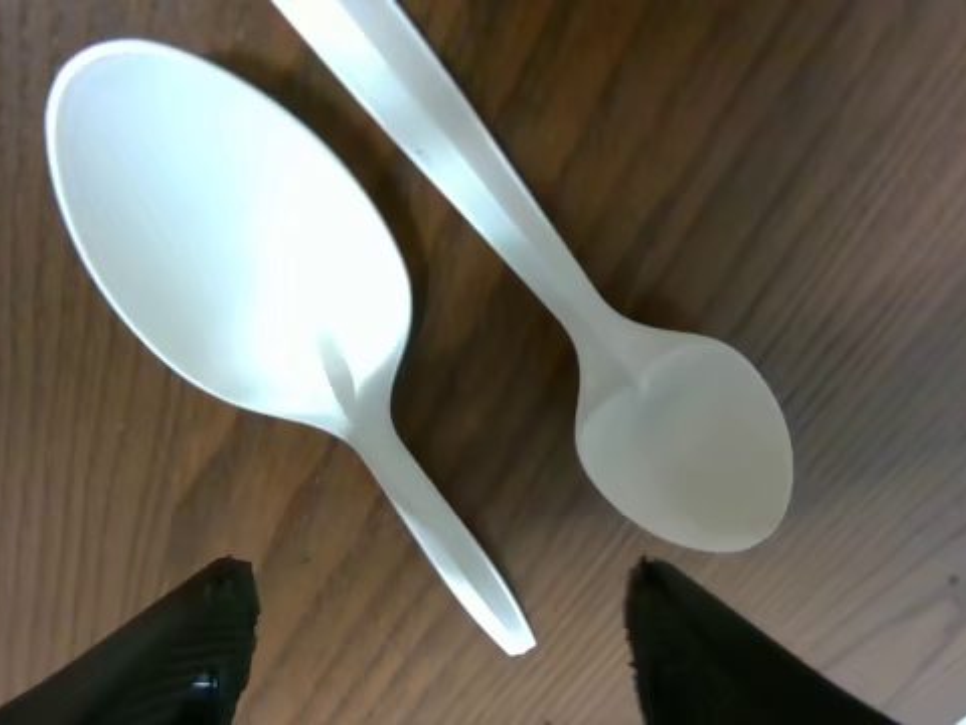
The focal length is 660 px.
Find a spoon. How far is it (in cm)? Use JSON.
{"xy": [238, 250], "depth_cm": 9.1}
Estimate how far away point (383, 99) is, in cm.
8.8
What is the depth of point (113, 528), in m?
0.124
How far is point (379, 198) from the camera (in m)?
0.097
